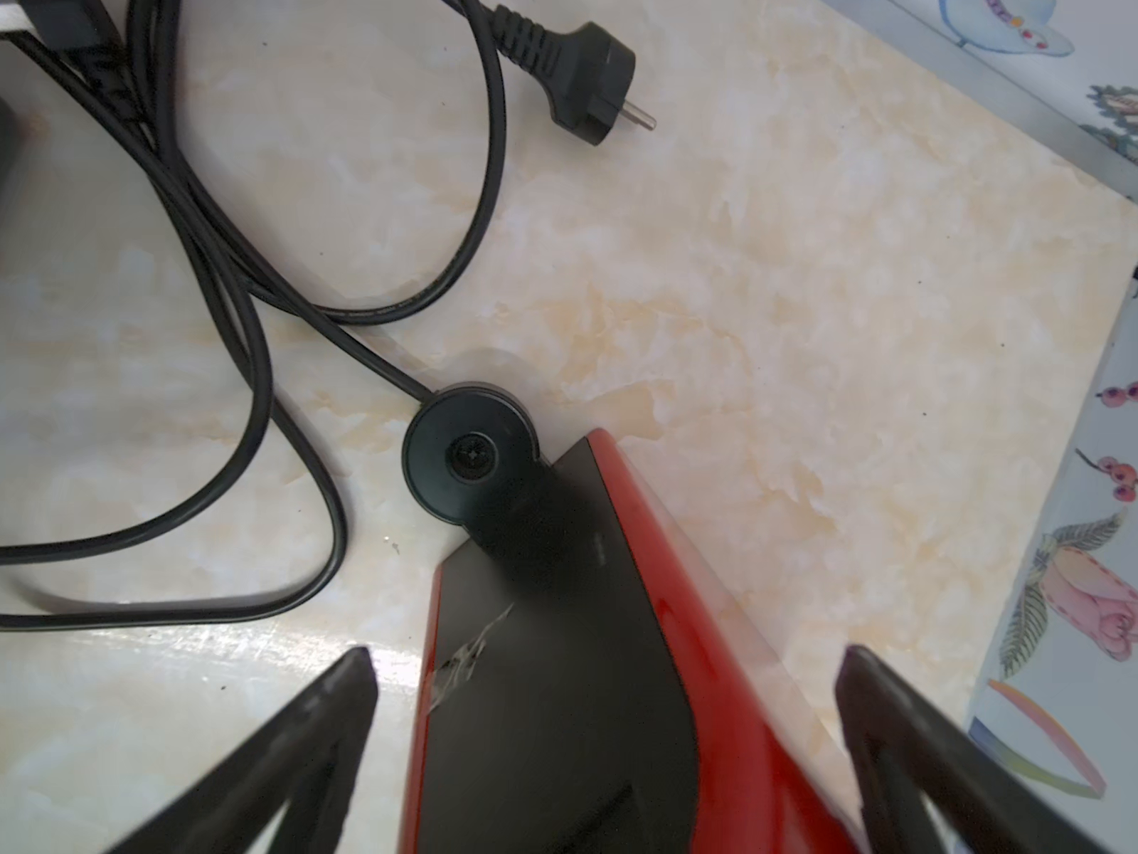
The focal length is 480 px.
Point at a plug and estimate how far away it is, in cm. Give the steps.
Position in the image: (580, 63)
Edge pixels: (545, 91), (613, 38)
Size in the image = √((613 − 545)² + (91 − 38)²) = 86 px
Actual size ≈ 3.2 cm
Distance from the camera = focal length × actual size / size in the image = 480 × 3.2 / 86 = 17.9 cm
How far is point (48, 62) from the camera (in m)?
0.162
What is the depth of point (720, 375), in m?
0.253
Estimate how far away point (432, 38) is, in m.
0.203
